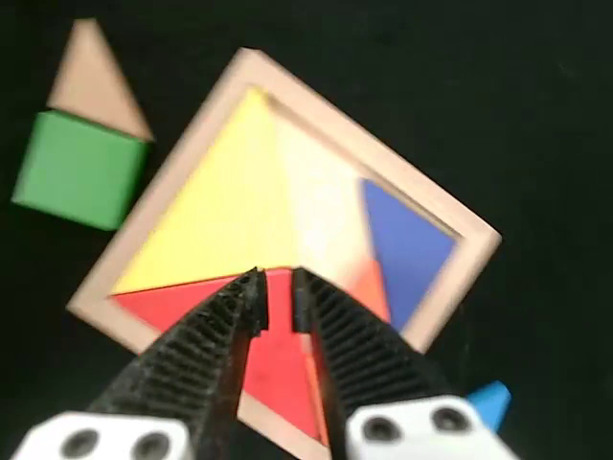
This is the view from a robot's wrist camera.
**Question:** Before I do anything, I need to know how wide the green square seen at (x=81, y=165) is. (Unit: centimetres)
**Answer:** ~4.0 cm.

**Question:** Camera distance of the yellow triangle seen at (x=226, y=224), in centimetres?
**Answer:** ~17.0 cm.

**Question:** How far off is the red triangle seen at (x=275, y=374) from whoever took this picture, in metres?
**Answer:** ~0.172 m.

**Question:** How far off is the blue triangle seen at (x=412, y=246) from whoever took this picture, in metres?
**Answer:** ~0.180 m.

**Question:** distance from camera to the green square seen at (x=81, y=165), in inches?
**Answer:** ~6.4 in.

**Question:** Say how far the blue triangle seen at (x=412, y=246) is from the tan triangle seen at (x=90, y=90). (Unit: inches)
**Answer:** ~5.5 in.

